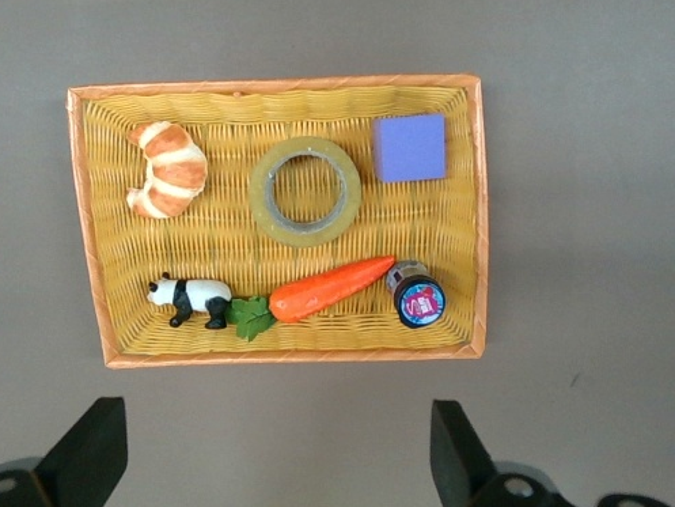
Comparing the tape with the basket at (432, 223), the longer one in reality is the basket.
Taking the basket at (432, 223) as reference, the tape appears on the left side in the photo.
